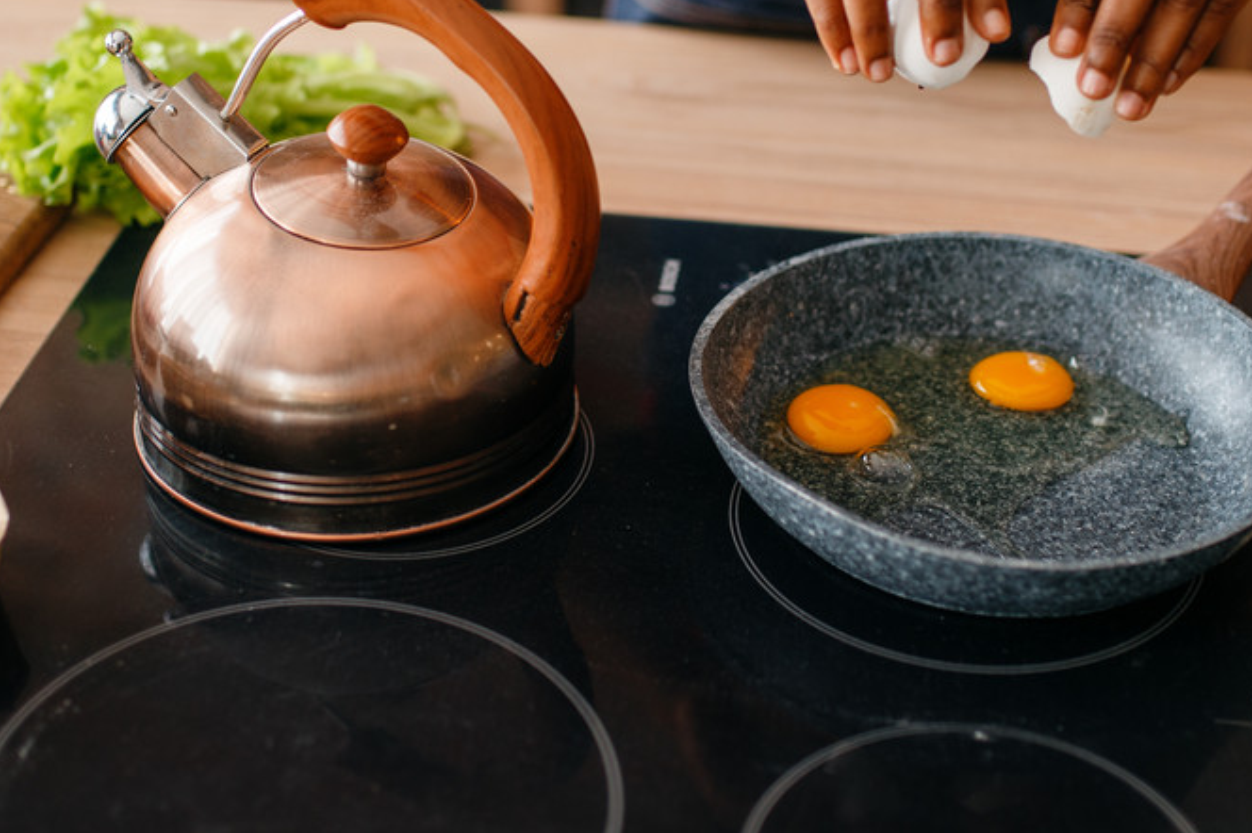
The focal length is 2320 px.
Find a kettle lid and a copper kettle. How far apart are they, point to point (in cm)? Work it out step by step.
Kettle lid: pixel (361, 185), depth ≈ 88.6 cm
Copper kettle: pixel (355, 283), depth ≈ 85.9 cm
Difference across the image ≈ 3.8 cm
Depth difference = 88.6 − 85.9 = 2.7 cm
Total distance = √(difference across the image² + depth difference²) = √(3.8² + 2.7²) = 4.7 cm
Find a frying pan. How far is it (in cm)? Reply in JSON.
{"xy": [1081, 326], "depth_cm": 99.8}
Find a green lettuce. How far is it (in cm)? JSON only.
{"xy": [178, 55], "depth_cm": 114.3}
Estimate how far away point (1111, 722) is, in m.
0.82
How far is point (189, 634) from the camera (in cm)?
84.8
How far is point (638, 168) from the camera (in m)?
1.18
